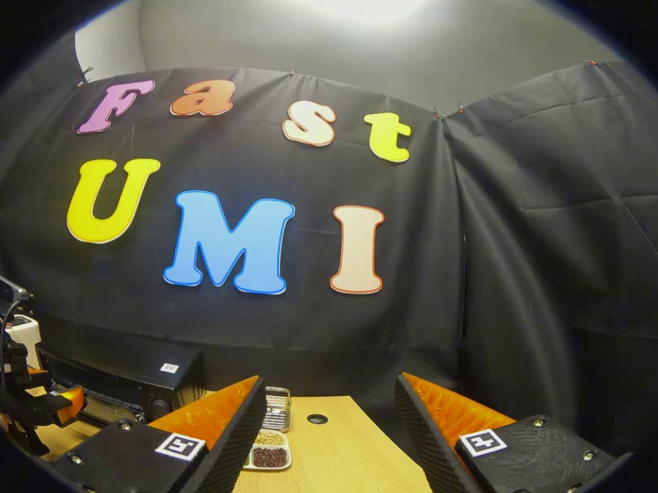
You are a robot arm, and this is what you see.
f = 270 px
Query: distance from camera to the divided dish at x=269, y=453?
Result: Approximately 14.0 inches.
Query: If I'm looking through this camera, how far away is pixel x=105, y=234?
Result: The depth is 25.3 inches.
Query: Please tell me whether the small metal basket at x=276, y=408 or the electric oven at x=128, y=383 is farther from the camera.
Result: The small metal basket, by depth.
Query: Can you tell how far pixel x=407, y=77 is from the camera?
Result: I'd say 51.5 inches.
